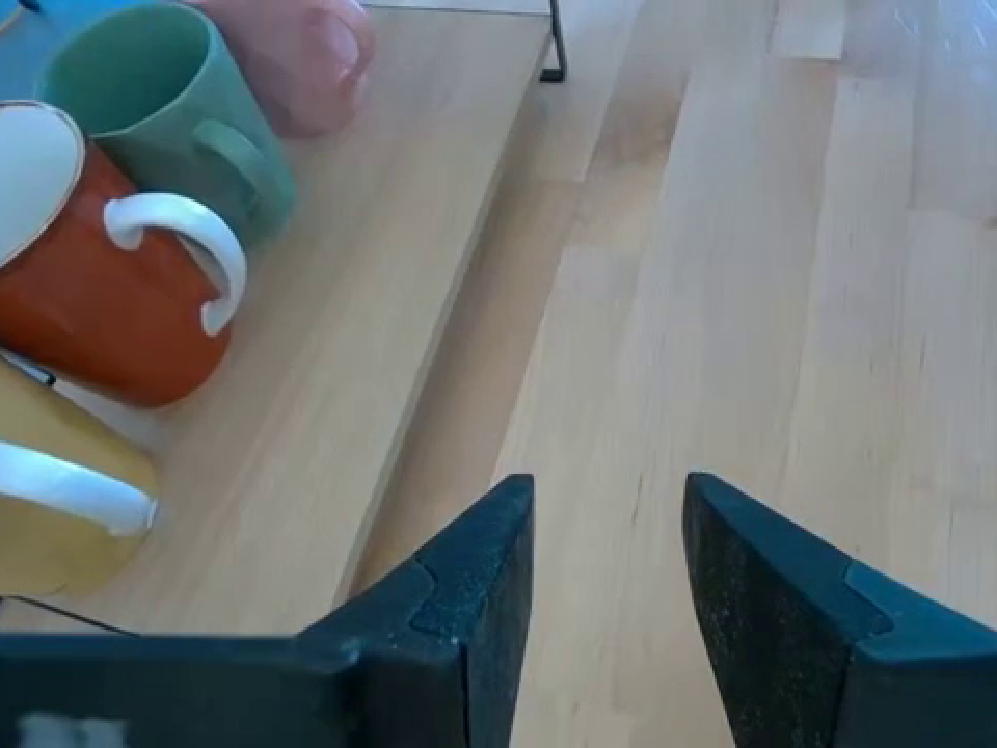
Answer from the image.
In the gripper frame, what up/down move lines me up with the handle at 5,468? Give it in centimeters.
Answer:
4.2 cm down
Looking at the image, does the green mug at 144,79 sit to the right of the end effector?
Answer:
No
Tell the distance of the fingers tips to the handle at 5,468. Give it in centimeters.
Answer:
20.6 cm
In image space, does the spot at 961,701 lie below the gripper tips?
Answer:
Yes
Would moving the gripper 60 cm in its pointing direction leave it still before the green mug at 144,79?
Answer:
No
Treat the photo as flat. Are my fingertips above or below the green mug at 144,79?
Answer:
Below
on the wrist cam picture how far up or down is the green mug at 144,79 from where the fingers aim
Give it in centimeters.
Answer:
8.3 cm up
